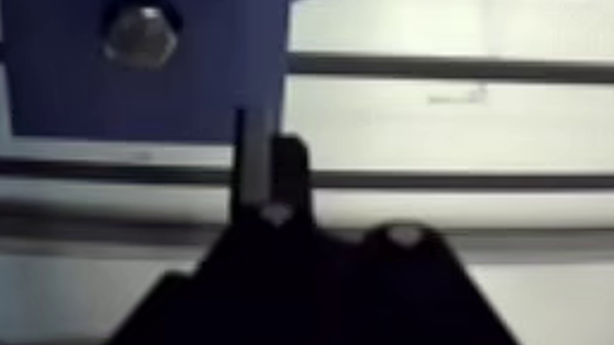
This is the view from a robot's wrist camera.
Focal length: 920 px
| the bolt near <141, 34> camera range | 22.1 cm |
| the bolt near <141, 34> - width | 1.8 cm |
